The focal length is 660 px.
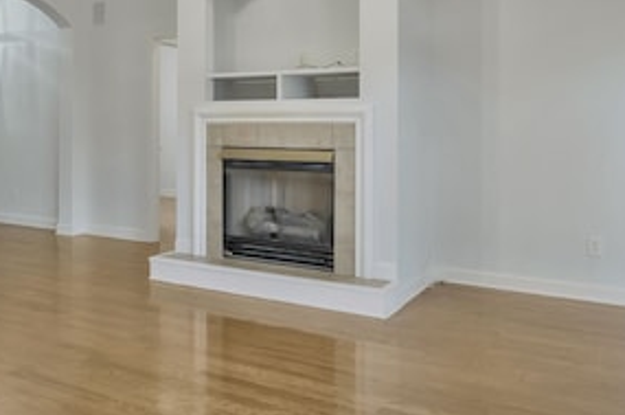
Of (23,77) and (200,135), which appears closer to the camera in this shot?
(200,135)

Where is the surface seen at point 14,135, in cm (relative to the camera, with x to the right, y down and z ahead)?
(-359, -87, 755)

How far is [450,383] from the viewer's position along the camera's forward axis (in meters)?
3.27

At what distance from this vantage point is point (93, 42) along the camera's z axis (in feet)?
22.1

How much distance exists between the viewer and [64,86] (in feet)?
22.0

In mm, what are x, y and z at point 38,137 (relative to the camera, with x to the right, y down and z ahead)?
(-3212, -822, 7371)

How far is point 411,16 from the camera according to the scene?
4.51 m

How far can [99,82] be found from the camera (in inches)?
266

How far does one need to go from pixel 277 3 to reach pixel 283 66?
0.53 m

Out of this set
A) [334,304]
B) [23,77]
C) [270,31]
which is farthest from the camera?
[23,77]

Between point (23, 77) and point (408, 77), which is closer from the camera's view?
point (408, 77)

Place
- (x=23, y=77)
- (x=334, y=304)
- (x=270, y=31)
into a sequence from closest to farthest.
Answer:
(x=334, y=304) < (x=270, y=31) < (x=23, y=77)

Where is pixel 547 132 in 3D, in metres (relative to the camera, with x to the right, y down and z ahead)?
(1.64, -0.55, 4.81)

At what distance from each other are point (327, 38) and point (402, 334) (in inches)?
90.9

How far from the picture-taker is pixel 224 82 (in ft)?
17.3

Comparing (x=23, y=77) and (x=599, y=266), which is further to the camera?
(x=23, y=77)

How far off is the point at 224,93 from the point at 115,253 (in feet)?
6.23

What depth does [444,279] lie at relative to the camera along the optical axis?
5245mm

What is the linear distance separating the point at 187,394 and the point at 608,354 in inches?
87.2

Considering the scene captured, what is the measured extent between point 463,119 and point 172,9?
308 cm

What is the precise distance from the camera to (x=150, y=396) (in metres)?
2.95

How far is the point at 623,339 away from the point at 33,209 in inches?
240
